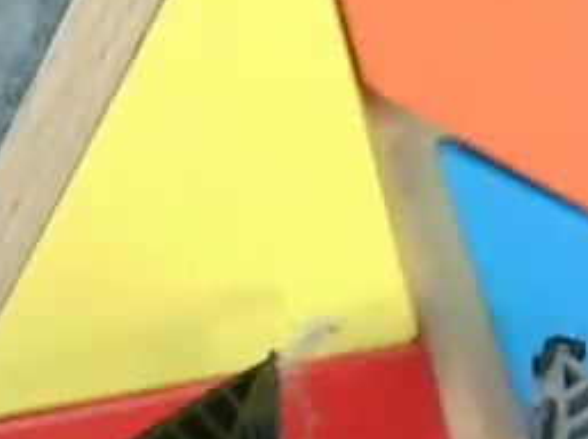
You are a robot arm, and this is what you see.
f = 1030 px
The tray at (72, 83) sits 0.13m from the camera.
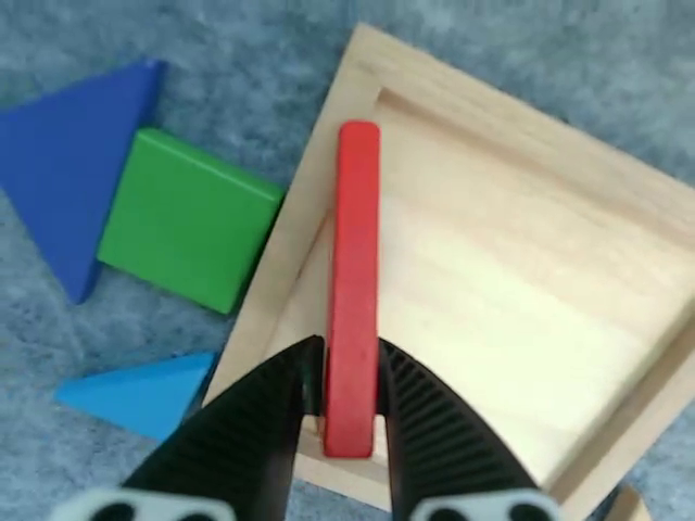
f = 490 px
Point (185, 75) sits 0.12m from the camera.
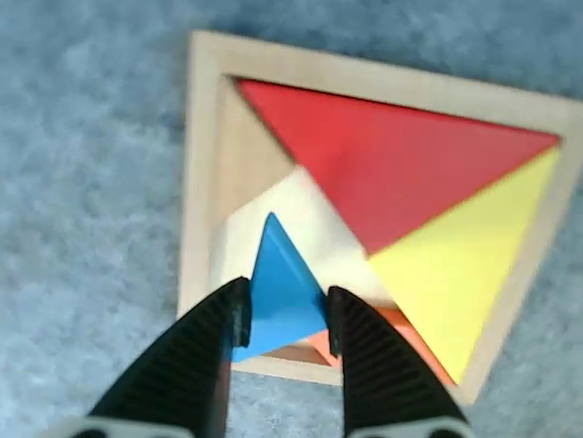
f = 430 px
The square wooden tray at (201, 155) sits 0.14m from the camera.
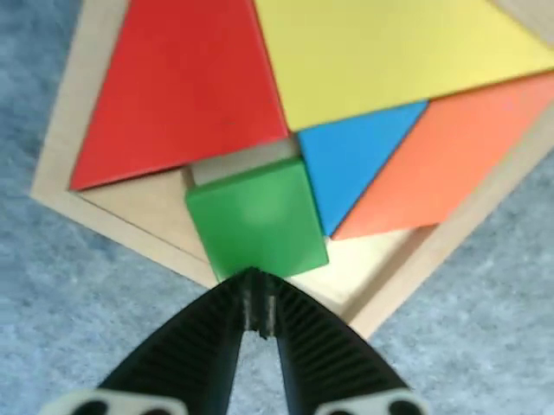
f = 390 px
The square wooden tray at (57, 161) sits 0.12m from the camera.
